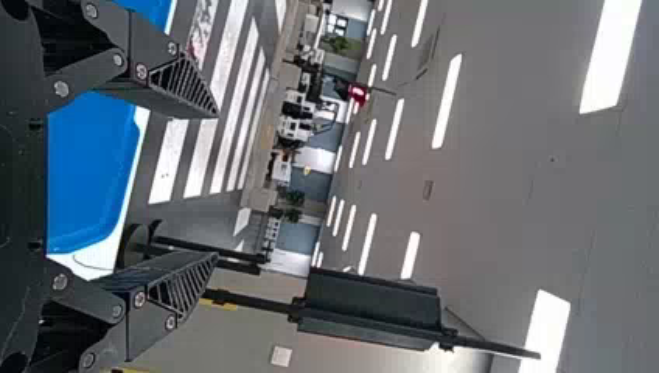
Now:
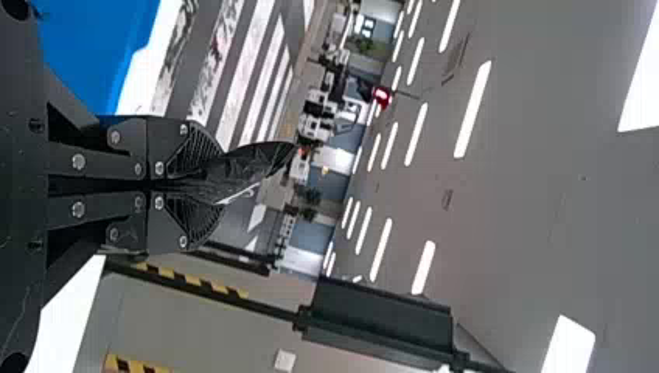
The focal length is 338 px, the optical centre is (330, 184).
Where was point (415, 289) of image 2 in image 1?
[403, 276]
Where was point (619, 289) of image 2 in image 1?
[588, 260]
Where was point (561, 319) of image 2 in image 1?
[540, 293]
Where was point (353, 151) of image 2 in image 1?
[334, 150]
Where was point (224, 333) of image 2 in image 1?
[219, 333]
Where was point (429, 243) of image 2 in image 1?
[414, 234]
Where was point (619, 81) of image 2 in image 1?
[578, 67]
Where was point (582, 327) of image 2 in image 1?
[559, 298]
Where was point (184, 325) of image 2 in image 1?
[178, 329]
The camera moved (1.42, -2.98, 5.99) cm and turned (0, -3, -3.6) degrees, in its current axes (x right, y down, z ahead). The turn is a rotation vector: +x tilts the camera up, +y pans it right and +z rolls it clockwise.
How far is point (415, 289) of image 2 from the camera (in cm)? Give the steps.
In image 1: (403, 276)
Lens distortion: small
Without the rotation = (403, 276) rotated by (0, 3, 3.6) degrees = (416, 282)
Disparity in y = 282 − 289 = -7 px, too small to triangulate
Depth ≈ 426.3 cm
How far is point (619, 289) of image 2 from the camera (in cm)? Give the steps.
In image 1: (588, 260)
Lens distortion: small
Without the rotation = (588, 260) rotated by (0, 3, 3.6) degrees = (612, 281)
Disparity in y = 281 − 289 = -8 px, too small to triangulate
Depth ≈ 173.1 cm
